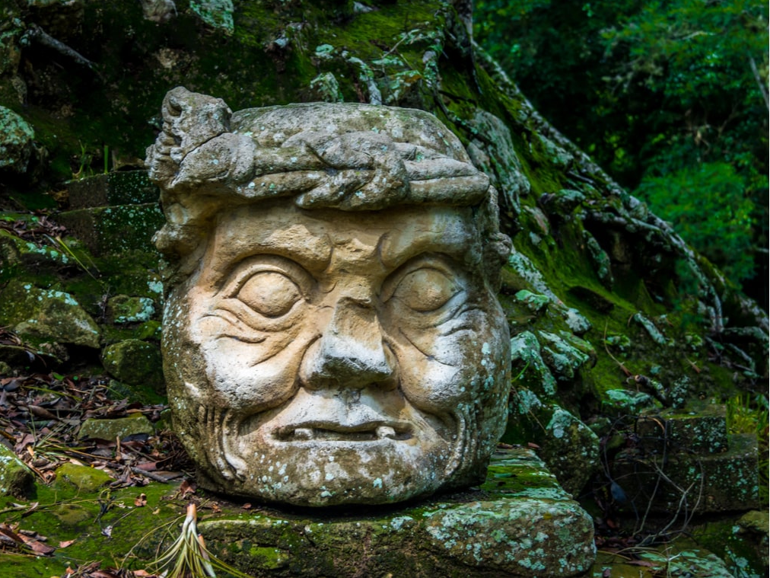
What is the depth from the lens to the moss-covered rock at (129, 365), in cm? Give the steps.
Edge pixels: (102, 363), (161, 363)
True size parallel to the image plane ~ 31.0 cm
Size in pixels = 161 - 102 = 59 px
Focal length ~ 1020 px
Distance = focal length * true size / size in pixels = 1020 * 31.0 / 59 = 535.9 cm
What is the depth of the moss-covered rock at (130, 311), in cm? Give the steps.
Edge pixels: (105, 309), (156, 309)
True size parallel to the image plane ~ 27.7 cm
Size in pixels = 156 - 105 = 51 px
Distance = focal length * true size / size in pixels = 1020 * 27.7 / 51 = 554.0 cm
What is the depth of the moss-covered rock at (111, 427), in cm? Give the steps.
Edge pixels: (78, 432), (153, 426)
True size parallel to the image plane ~ 34.7 cm
Size in pixels = sqrt((153 - 78)**2 + (432 - 426)**2) = 75 px
Distance = focal length * true size / size in pixels = 1020 * 34.7 / 75 = 471.9 cm
